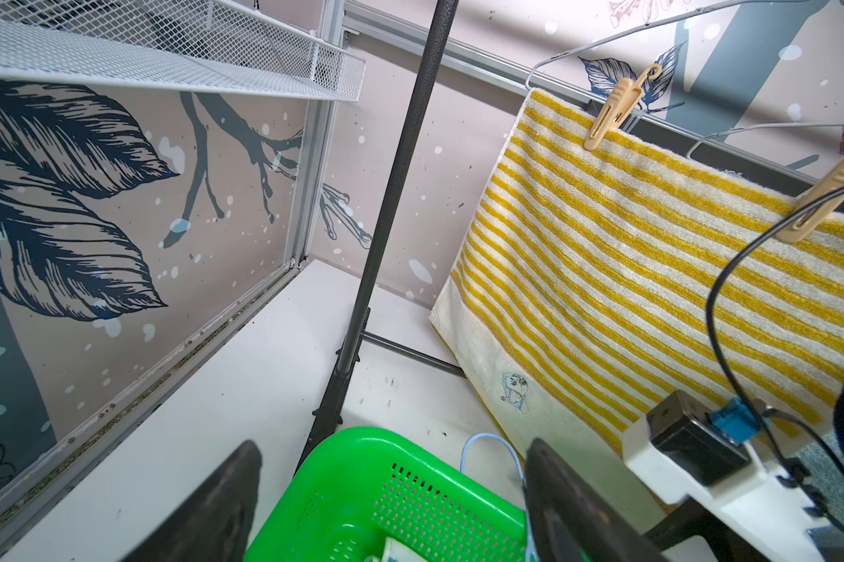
Which image half, left or right, should the arm drop a lid in so it shares a side with the part of the striped towel located at (604, 237)?
=> right
To tap the clothespin located at (625, 94) on the edge nearest to the gripper, which edge should the gripper aim for, left or right as seen by the camera?
=> left
If a printed copy of the photo were rotated by 180 degrees twice, where would the clothespin located at (625, 94) be, left or right?
=> right
